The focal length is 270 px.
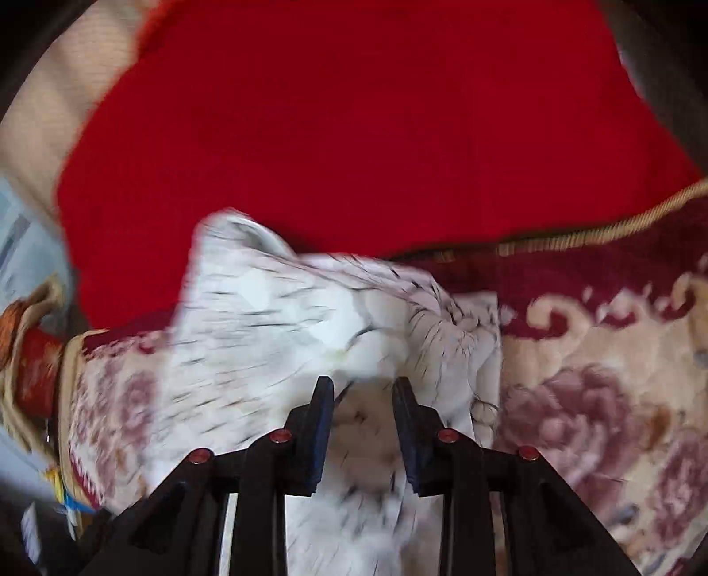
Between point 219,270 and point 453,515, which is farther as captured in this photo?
point 219,270

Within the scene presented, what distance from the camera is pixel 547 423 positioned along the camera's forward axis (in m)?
0.14

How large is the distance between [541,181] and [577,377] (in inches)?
6.97

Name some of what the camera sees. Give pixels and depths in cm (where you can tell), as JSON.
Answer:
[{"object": "blanket", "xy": [598, 399]}, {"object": "garment", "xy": [266, 310], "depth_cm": 15.6}]

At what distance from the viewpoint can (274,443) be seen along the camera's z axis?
0.244 feet

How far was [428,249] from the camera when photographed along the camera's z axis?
0.850 ft

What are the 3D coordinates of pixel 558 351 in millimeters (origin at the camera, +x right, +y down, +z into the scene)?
(147, 30, 158)

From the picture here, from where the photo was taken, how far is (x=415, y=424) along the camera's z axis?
0.09 meters

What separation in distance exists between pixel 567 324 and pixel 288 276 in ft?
0.68

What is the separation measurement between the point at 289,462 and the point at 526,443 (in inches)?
5.83

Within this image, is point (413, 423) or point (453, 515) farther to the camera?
point (413, 423)

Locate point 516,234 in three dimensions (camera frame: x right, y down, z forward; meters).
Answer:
(0.153, -0.072, 0.222)

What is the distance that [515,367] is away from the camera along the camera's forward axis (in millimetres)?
165

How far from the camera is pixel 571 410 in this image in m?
0.13

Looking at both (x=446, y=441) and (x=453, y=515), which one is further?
(x=446, y=441)

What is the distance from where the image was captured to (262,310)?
0.16 m

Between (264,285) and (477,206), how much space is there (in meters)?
0.20

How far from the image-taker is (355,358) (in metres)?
0.14
